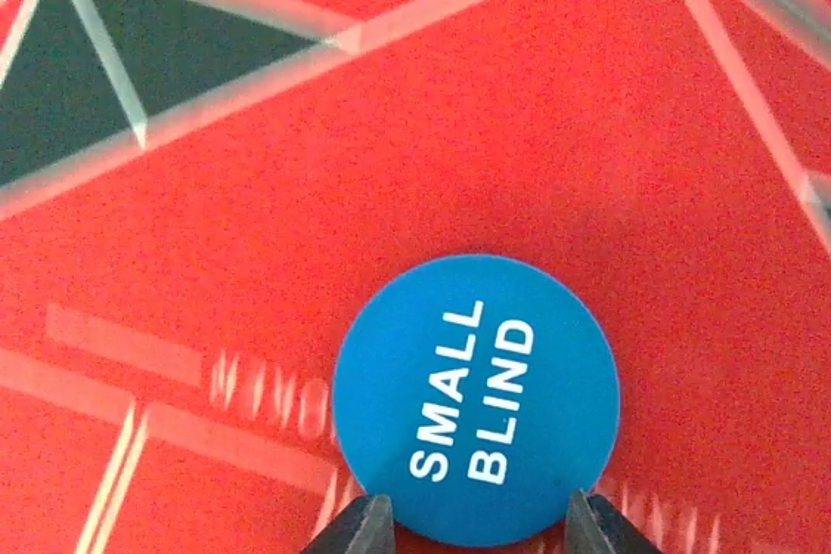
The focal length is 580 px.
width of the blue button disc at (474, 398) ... 4.5 cm
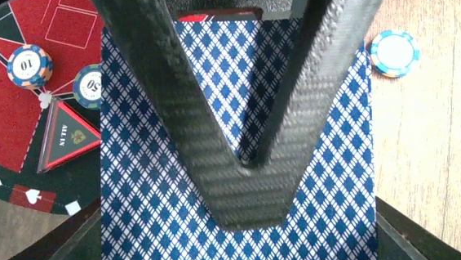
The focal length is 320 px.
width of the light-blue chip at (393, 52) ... 3.8 cm
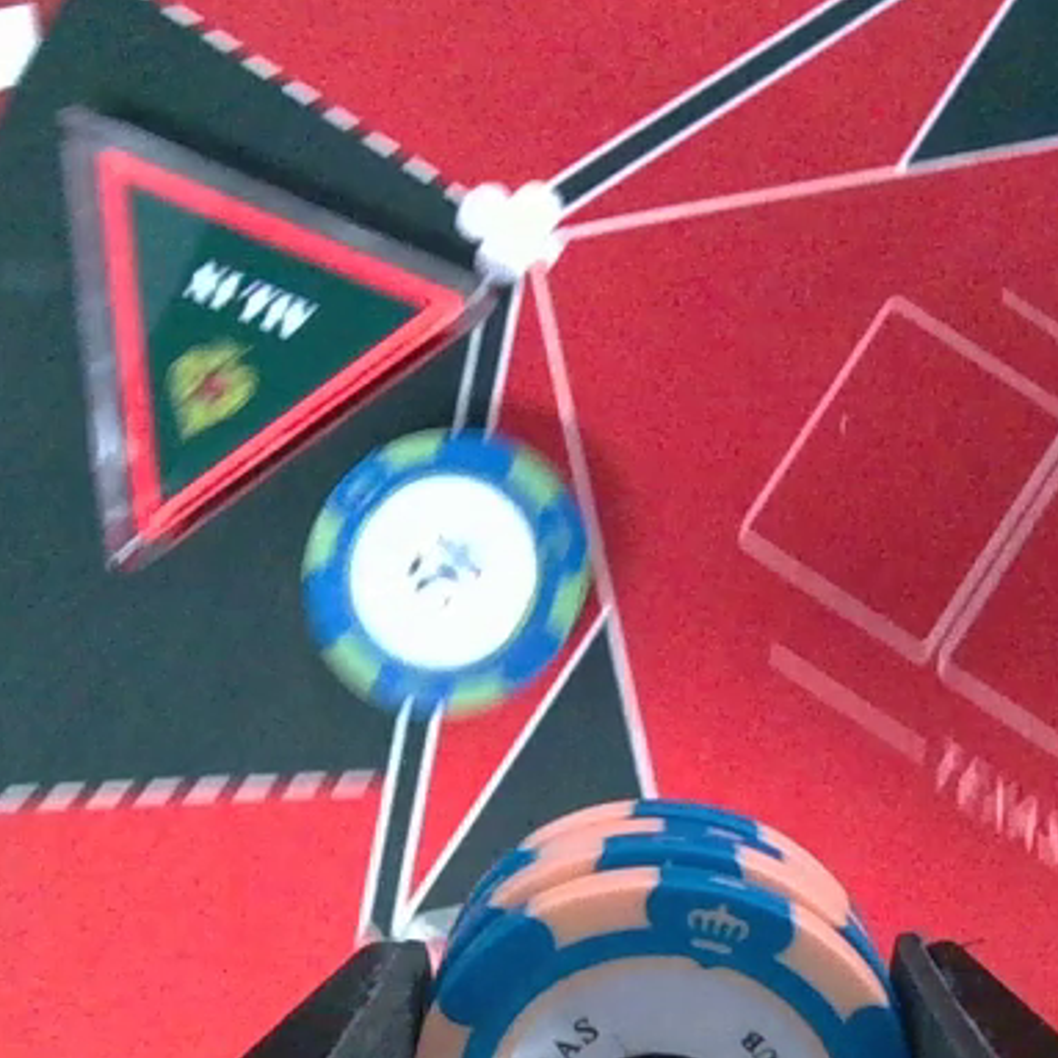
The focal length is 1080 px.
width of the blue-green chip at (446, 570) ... 4.1 cm
